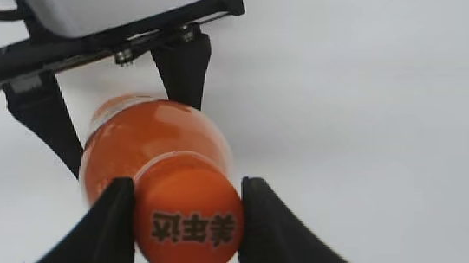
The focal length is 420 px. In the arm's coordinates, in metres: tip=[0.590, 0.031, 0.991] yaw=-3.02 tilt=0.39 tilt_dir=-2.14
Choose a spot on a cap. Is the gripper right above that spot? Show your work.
Cap: at (187, 224)
Spot straight below the gripper: (189, 211)
Error right in the image ≈ -0.005 m
Error up in the image ≈ 0.003 m
Image right, in the arm's axes = (cos(yaw), sin(yaw)) = (cos(-3.02), sin(-3.02)) = (-0.993, -0.121)
Image up, in the arm's axes = (-sin(yaw), cos(yaw)) = (0.121, -0.993)
Move = error right * image right + error up * image up = -0.005 * (-0.993, -0.121) + 0.003 * (0.121, -0.993) = (0.005, -0.002) m
Goal = tip + move = (0.590, 0.031) + (0.005, -0.002) = (0.595, 0.029) m
Distance to move = sqrt(0.005^2 + (-0.002)^2) = 0.005 m
Lined up (within 0.02 m)? 0.005 < 0.02, so yes
